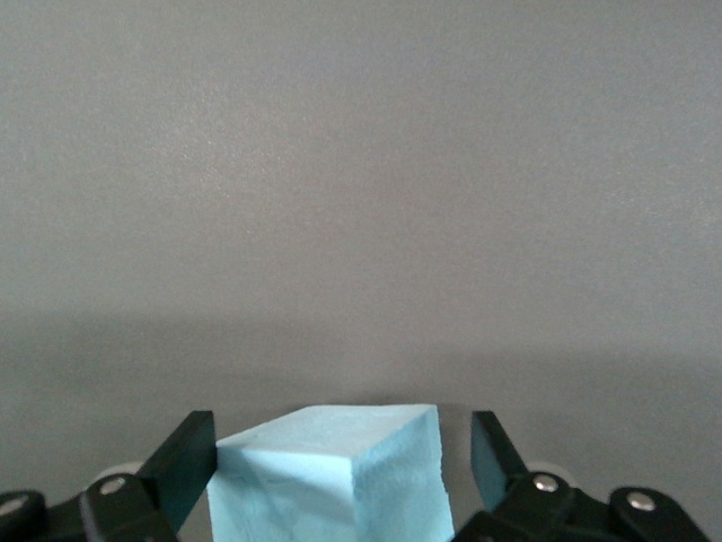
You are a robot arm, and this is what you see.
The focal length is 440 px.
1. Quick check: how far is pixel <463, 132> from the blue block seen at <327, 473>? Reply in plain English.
The distance from pixel <463, 132> to the blue block seen at <327, 473> is 0.142 meters.
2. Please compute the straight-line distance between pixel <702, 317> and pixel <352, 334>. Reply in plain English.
Taking depth into account, pixel <702, 317> and pixel <352, 334> are 0.146 meters apart.
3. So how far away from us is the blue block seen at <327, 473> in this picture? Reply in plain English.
The camera depth at the blue block seen at <327, 473> is 0.127 meters.
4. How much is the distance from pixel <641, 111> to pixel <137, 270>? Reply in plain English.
Pixel <137, 270> lies at a distance from pixel <641, 111> of about 0.229 meters.
